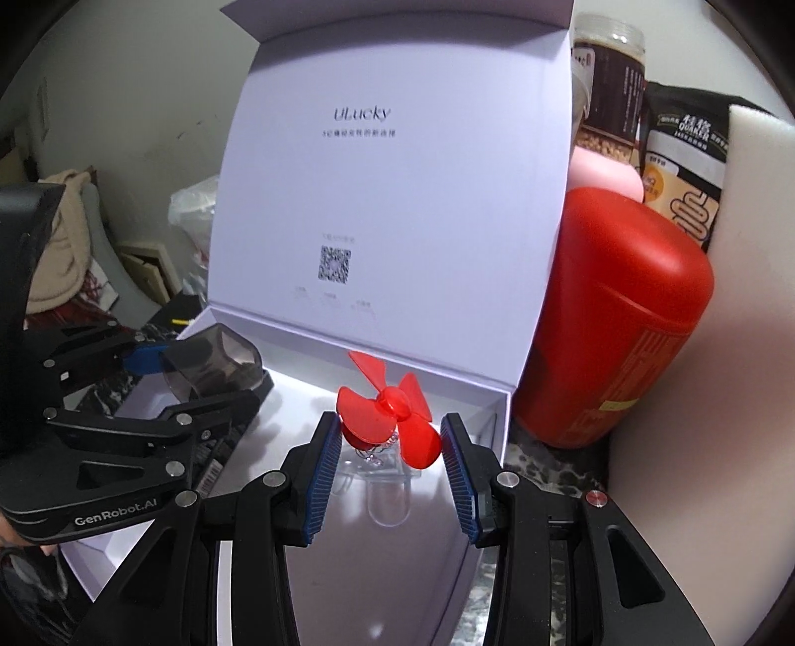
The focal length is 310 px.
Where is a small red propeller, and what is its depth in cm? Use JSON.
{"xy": [368, 420], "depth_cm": 10.7}
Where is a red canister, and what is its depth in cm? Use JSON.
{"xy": [630, 283], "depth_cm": 9.5}
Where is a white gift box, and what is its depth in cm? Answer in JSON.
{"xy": [401, 238], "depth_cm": 14.8}
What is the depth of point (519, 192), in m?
0.124
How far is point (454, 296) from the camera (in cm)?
14.8
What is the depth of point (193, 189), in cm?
19.4
